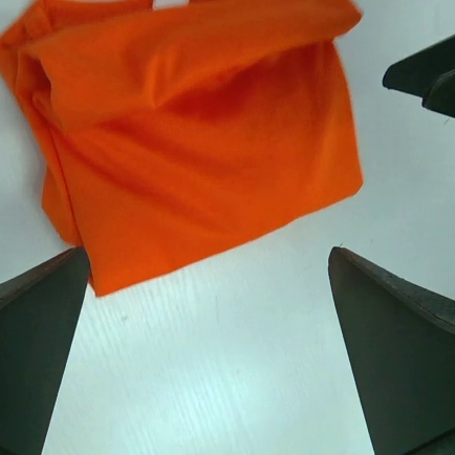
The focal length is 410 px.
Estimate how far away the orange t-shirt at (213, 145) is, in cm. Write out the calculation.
True size ~ 16.4 cm
Edge pixels: (166, 9), (247, 240)
Apparent size = sqrt((247 - 166)**2 + (240 - 9)**2) = 245 px
Distance = focal length * true size / apparent size = 410 * 16.4 / 245 = 27.4 cm
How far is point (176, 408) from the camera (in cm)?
33.0
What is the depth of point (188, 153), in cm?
27.5
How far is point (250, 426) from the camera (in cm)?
36.7
